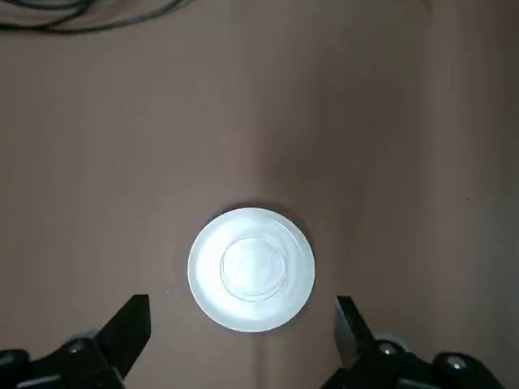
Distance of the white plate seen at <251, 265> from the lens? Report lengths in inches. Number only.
18.6
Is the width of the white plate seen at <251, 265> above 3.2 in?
yes
